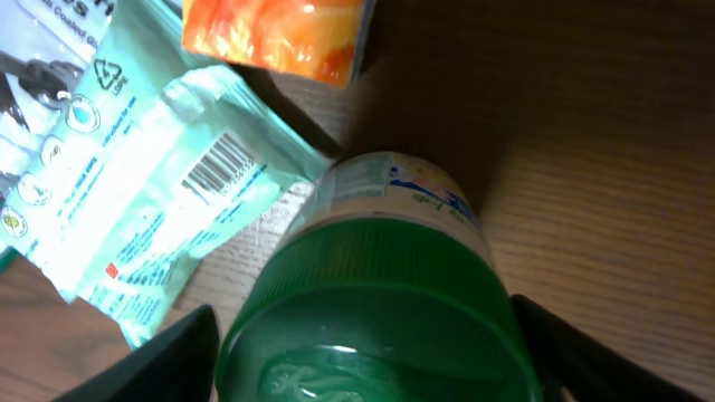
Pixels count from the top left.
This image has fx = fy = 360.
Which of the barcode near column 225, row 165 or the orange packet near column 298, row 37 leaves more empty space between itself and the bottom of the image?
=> the orange packet
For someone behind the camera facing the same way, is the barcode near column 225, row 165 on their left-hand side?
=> yes
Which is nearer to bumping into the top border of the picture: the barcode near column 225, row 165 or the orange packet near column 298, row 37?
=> the orange packet
